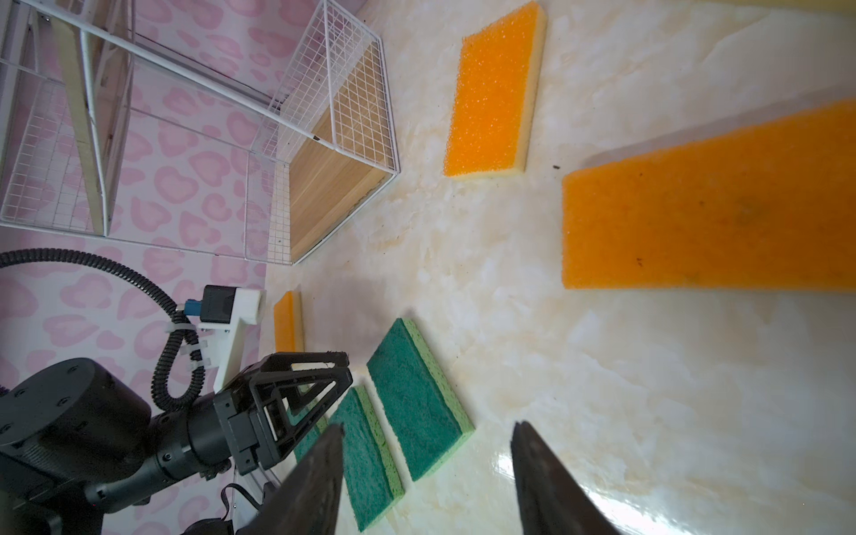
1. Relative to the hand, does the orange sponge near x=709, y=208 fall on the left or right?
right
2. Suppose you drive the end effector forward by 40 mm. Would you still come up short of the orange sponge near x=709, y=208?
yes
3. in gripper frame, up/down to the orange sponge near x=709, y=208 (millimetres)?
up: 49 mm
